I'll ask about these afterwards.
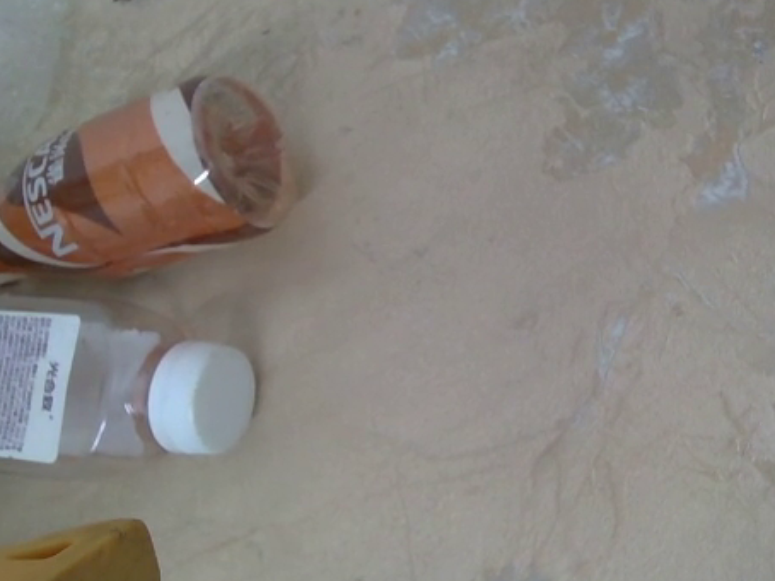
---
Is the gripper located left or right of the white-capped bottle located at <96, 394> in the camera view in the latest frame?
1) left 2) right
2)
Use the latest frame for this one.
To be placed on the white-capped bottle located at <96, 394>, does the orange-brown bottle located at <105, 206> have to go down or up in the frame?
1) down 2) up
1)
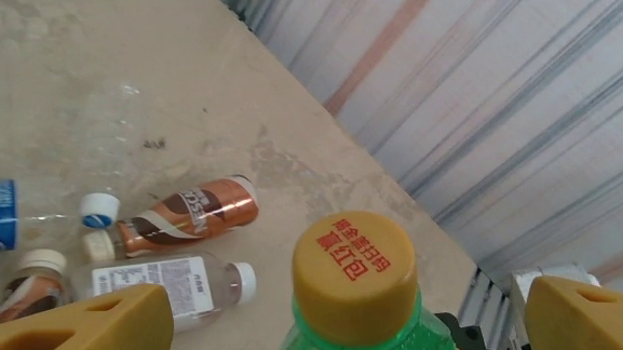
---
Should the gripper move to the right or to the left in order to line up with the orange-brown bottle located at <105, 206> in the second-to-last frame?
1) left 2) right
1)
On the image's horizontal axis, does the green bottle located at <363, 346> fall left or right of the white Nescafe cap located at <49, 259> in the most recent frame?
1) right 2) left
1)
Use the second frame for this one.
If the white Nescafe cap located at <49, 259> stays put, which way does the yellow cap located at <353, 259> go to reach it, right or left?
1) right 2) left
2)
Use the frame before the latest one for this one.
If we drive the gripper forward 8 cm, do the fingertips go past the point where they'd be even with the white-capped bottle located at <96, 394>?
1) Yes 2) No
2)
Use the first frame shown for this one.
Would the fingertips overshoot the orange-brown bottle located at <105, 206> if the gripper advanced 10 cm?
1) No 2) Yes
1)
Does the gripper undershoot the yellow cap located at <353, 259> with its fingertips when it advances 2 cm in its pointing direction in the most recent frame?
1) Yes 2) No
2)
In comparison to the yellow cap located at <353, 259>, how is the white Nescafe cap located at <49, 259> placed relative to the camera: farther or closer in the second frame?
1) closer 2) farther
2)
